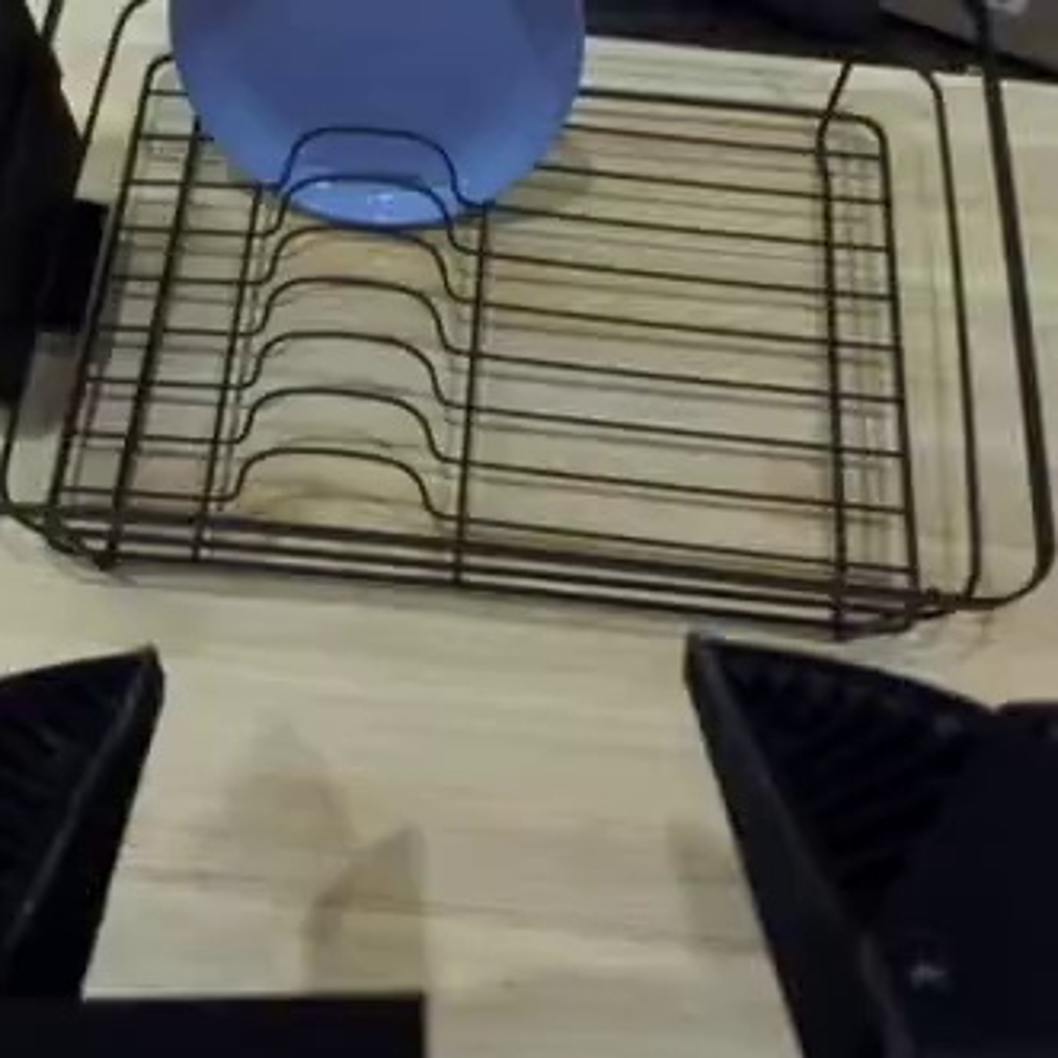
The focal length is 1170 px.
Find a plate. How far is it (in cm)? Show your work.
Location: (381, 107)
Edge pixels: (199, 113), (567, 113)
Size in pixels = 567 - 199 = 368 px
Real size ~ 16.4 cm
Depth = focal length * real size / size in pixels = 1170 * 16.4 / 368 = 52.1 cm
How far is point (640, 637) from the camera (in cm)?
49.6
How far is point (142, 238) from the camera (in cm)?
56.2
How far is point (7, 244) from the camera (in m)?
0.468
